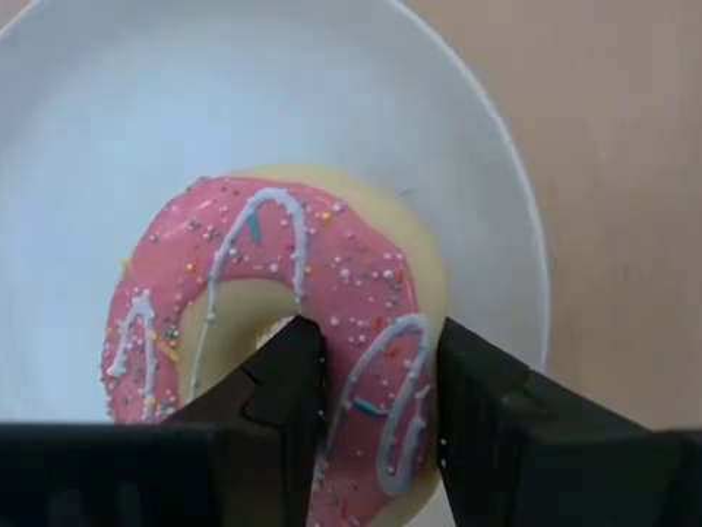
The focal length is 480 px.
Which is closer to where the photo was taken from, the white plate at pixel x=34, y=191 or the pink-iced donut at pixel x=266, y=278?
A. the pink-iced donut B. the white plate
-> A
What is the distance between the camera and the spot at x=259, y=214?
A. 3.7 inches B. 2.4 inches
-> A
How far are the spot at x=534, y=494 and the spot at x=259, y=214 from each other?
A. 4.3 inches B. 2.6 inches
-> B
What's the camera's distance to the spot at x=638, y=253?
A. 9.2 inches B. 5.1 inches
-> B
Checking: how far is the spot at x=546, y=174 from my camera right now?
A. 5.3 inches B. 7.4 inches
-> A
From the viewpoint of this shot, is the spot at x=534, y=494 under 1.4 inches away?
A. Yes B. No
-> B
